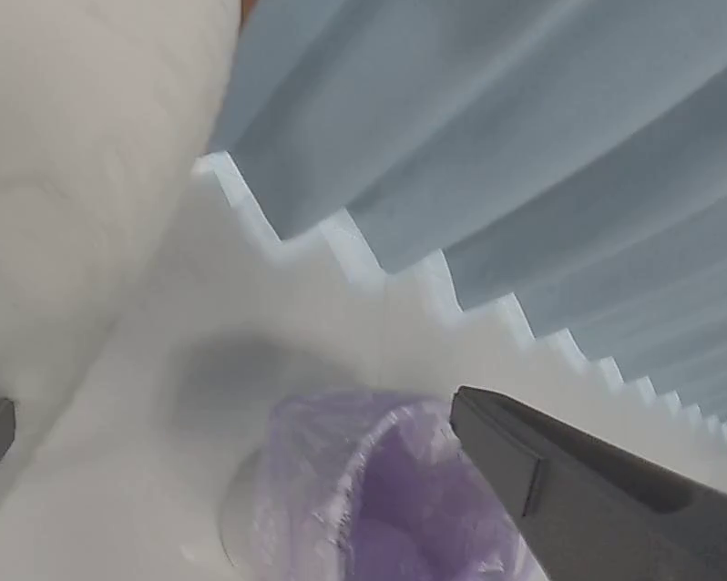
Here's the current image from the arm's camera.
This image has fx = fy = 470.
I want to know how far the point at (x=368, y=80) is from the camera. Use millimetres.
approx. 458 mm
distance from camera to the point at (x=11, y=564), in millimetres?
approx. 359 mm
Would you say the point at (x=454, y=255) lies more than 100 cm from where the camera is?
no
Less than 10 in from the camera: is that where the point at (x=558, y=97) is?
no
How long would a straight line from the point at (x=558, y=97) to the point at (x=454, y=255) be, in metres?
approx. 0.390 m
